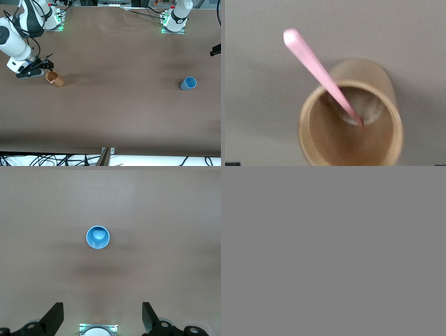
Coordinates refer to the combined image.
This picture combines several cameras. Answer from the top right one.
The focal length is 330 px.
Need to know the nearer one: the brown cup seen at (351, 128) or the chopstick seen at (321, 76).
Of the brown cup seen at (351, 128) and the chopstick seen at (321, 76), the camera is closer to the chopstick.
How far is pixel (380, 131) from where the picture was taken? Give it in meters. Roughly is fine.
Pixel (380, 131) has a depth from the camera of 0.32 m.
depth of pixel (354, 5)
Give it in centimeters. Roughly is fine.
Pixel (354, 5) has a depth from the camera of 35 cm.
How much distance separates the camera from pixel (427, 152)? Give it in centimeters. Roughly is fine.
The camera sees pixel (427, 152) at a depth of 38 cm.
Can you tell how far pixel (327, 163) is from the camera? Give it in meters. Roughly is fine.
Pixel (327, 163) lies at roughly 0.27 m from the camera.
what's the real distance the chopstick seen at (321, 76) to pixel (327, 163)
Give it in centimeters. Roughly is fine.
The straight-line distance between the chopstick seen at (321, 76) and pixel (327, 163) is 9 cm.
